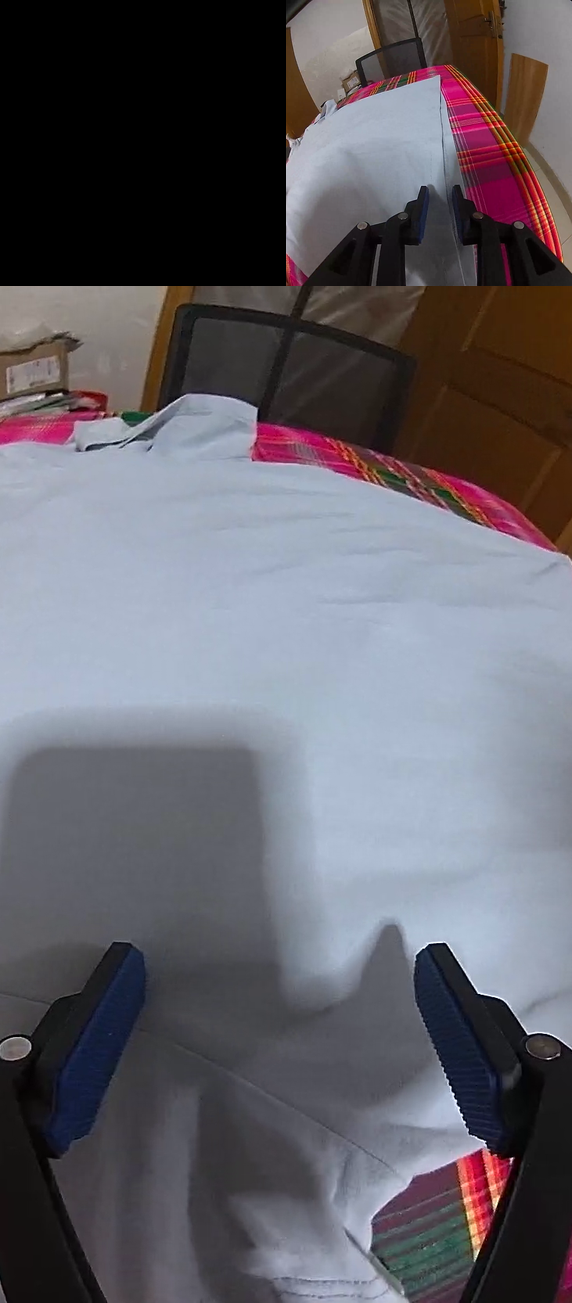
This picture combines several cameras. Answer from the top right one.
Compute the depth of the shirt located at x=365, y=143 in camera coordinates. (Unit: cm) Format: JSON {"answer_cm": 20.6}
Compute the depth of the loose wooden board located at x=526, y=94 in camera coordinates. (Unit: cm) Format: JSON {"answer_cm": 71.2}
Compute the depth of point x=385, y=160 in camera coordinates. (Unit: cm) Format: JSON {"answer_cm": 16.8}
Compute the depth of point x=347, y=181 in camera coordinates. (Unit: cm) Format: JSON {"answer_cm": 15.4}
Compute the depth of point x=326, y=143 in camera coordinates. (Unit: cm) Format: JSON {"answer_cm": 24.9}
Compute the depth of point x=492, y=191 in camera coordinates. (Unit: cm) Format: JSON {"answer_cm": 11.3}
